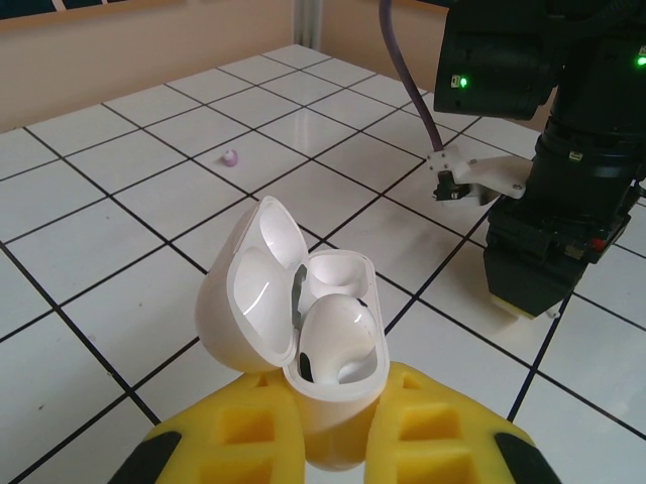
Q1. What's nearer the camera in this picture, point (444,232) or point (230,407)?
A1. Point (230,407)

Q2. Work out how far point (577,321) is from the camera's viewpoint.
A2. 325 millimeters

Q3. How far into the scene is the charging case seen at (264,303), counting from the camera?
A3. 81 millimeters

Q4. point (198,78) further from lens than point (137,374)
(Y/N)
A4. Y

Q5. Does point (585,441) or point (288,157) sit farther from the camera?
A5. Point (288,157)

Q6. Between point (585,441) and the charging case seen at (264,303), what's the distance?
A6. 277 millimeters

